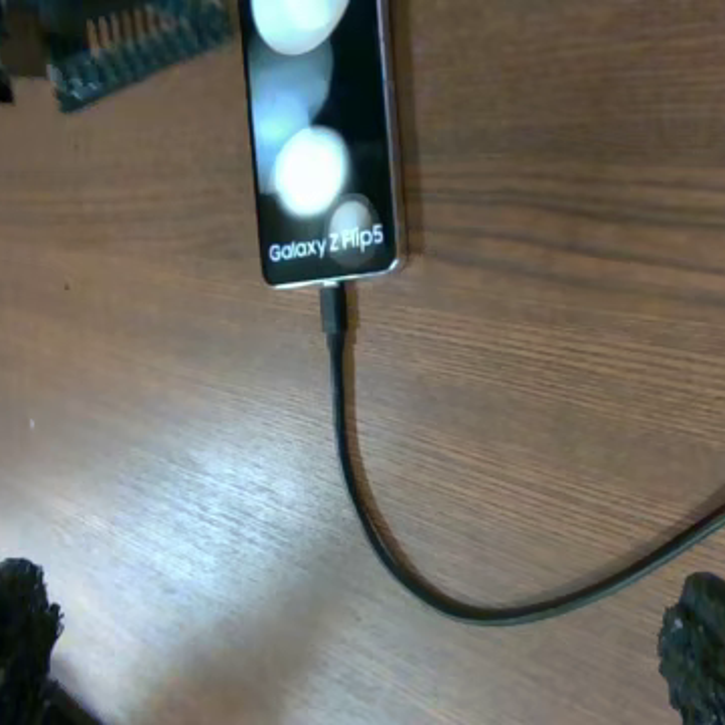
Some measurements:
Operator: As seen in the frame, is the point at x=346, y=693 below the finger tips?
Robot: Yes.
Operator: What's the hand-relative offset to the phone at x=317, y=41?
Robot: 2.1 cm to the left, 7.9 cm up, 21.2 cm forward.
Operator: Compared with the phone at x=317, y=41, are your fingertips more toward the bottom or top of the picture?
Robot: Bottom.
